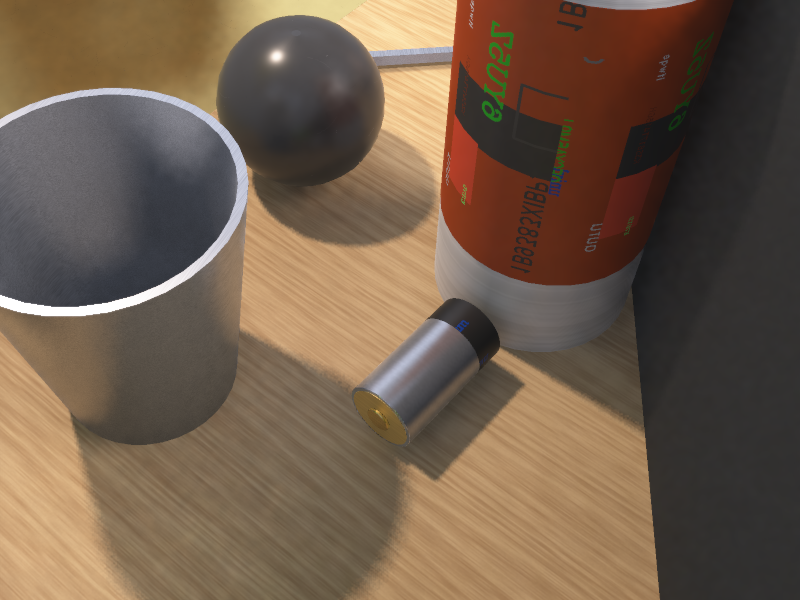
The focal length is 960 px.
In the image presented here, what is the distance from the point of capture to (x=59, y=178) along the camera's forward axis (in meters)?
0.310

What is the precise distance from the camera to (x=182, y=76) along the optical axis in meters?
1.732

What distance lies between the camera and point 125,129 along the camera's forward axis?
1.001 feet

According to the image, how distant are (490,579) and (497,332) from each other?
0.296 feet

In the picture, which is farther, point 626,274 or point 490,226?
point 626,274

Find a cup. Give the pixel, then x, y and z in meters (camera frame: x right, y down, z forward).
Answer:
(115, 235), at (-0.099, -0.022, 0.334)

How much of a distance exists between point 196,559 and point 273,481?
0.035 m

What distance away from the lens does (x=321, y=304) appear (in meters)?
0.365

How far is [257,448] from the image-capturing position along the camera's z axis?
0.328 metres

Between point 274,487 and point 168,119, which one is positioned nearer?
point 168,119

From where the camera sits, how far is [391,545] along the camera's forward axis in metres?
0.308

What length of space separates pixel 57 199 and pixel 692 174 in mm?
203

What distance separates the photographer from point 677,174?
0.317 m

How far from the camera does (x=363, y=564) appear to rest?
0.304 meters

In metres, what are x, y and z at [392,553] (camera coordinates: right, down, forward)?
(-0.002, 0.081, 0.307)

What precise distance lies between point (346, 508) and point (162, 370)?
0.254ft

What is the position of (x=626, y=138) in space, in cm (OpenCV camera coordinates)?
(6.4, -4.5, 27.1)

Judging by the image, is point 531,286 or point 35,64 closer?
point 531,286
